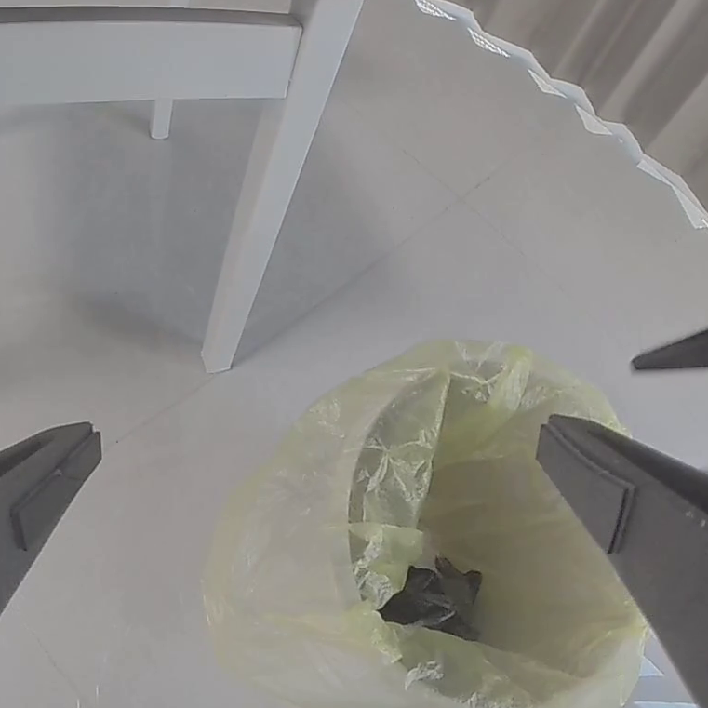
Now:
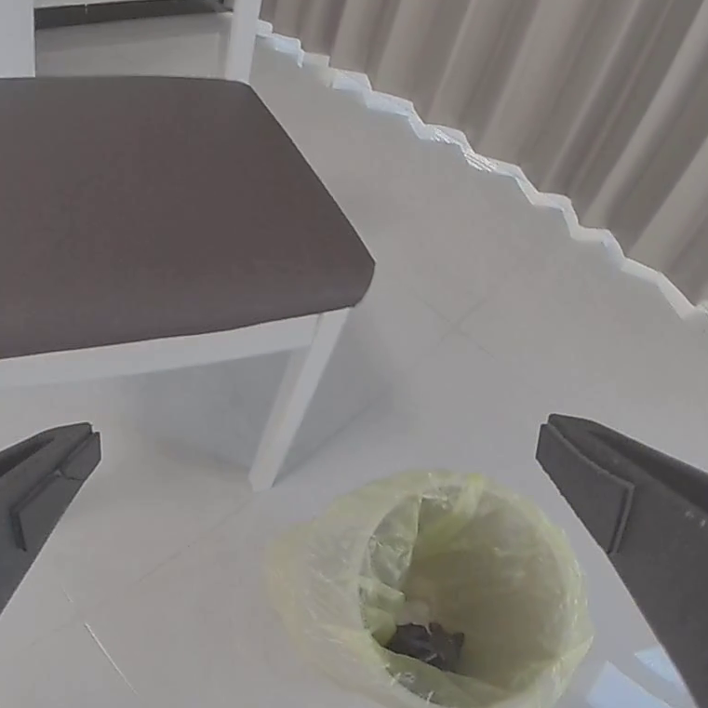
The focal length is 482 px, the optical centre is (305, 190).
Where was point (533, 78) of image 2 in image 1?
out of view
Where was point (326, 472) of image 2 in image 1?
[303, 351]
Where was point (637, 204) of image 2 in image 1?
[659, 98]
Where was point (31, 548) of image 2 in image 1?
on the gripper
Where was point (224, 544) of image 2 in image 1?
[171, 436]
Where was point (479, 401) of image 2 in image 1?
[487, 283]
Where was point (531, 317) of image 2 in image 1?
[543, 201]
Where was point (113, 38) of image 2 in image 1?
out of view
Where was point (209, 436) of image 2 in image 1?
[161, 301]
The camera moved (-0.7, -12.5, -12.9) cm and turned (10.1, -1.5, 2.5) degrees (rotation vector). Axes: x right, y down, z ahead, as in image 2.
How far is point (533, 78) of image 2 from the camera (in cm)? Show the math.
In image 1: out of view, so can't triangulate
Estimated depth ≈ 136.8 cm
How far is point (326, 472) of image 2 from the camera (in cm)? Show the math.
In image 1: (303, 351)
Lens distortion: too large to triangulate
Estimated depth ≈ 62.6 cm
